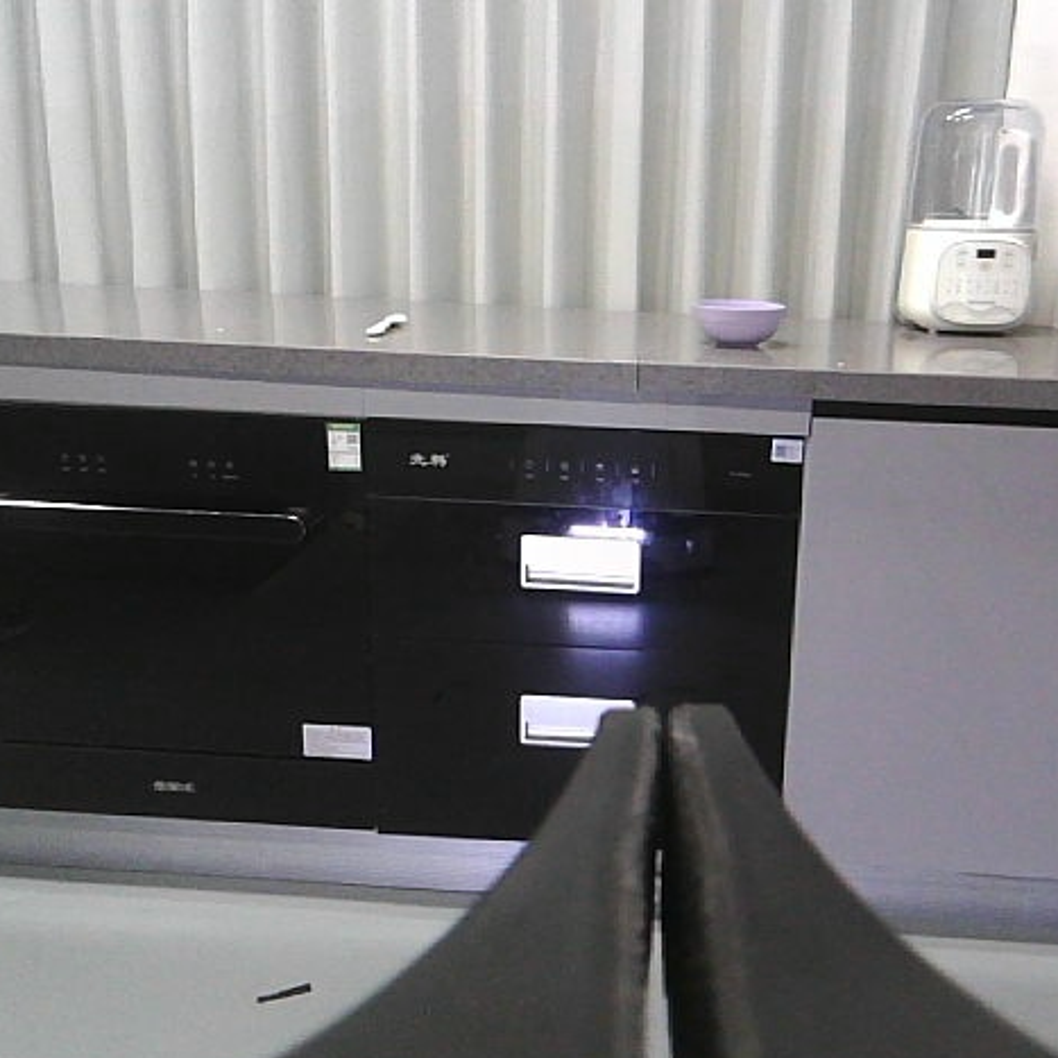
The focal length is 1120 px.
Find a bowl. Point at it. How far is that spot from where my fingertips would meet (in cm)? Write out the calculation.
Where the fingertips would meet: at (669, 788), depth: about 12.0 cm
Bowl: at (737, 322), depth: about 154.5 cm
Ahead = object depth - fingertip depth = 154.5 - 12.0 = 142.5 cm
Right of the fingertips: about 9.4 cm
Down from the fingertips: about -28.5 cm
Distance = sqrt(ahead^2 + right^2 + down^2) = sqrt(142.5^2 + 9.4^2 + (-28.5)^2) = 145.6 cm
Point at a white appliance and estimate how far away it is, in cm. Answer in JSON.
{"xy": [968, 259], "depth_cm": 176.3}
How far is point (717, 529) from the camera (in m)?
1.49
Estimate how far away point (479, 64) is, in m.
1.93
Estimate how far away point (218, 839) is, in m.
1.67
